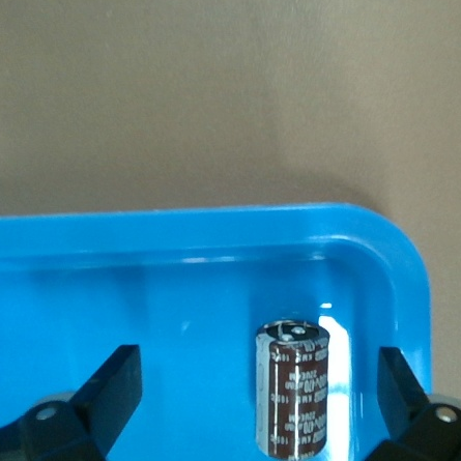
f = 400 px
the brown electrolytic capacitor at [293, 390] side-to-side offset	right 0.5 in
